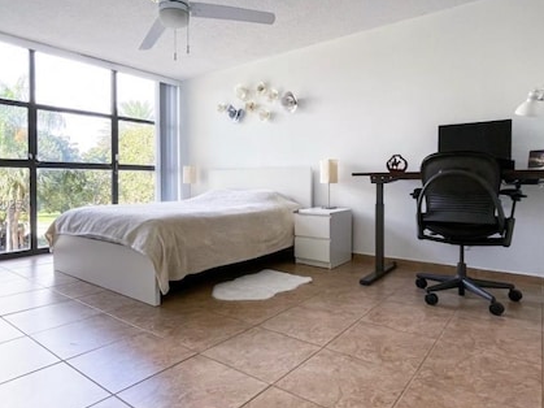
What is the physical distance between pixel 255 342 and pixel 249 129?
11.1 ft

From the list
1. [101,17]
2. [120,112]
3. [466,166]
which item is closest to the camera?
[466,166]

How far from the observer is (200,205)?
12.1 ft

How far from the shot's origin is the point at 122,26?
11.8 ft

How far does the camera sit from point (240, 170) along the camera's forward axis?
4.78 meters

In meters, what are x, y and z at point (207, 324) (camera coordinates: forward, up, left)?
(2.16, -0.74, 0.40)

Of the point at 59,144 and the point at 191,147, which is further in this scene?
the point at 191,147

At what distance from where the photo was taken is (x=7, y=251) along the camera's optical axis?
4.03 m

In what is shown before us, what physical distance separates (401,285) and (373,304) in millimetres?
604

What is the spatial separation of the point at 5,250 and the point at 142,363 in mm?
3411

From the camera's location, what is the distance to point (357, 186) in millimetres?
3894

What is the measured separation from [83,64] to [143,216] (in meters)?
3.10

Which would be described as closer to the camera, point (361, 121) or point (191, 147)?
point (361, 121)

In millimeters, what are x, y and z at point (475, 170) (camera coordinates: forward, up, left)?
(2330, 218, -1347)

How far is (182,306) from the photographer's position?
2485mm

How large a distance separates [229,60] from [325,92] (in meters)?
1.46

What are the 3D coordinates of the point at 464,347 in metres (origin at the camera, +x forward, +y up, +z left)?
(1.84, -0.75, -1.00)

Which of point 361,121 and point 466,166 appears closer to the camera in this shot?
point 466,166

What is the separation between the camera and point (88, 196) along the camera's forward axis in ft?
15.4

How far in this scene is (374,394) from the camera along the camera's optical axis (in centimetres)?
142

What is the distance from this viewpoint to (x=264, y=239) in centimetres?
338

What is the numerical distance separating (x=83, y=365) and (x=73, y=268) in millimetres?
1823

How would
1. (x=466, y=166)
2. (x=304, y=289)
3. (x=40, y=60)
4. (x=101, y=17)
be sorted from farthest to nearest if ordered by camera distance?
(x=40, y=60) > (x=101, y=17) > (x=304, y=289) > (x=466, y=166)
